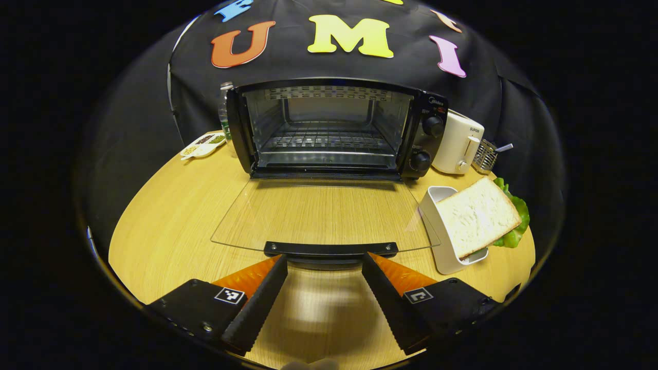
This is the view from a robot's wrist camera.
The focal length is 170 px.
(1) Estimate the true distance between pixel 450,193 and pixel 237,183.
Options: 37 inches | 24 inches | 16 inches
Solution: 16 inches
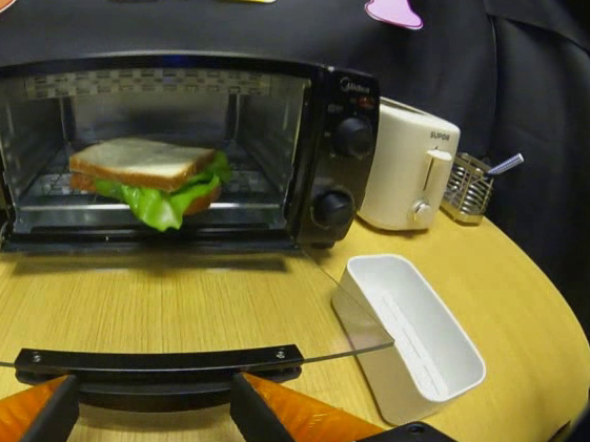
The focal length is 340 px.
(2) Estimate the true distance between pixel 278,327 and pixel 239,331. A rough figure will do.
Solution: 1 inch
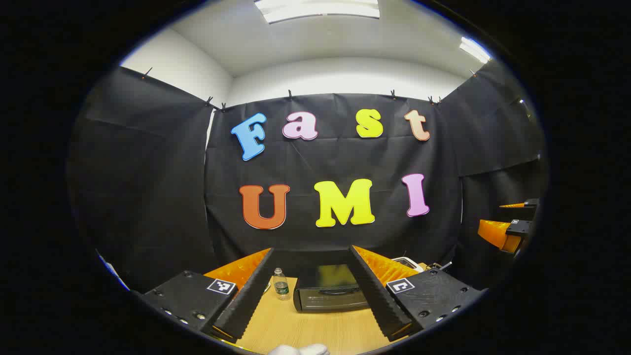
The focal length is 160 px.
(3) Estimate the true distance between pixel 311,239 and pixel 373,231.
Options: 4 inches | 2 inches | 7 inches | 14 inches
Solution: 14 inches
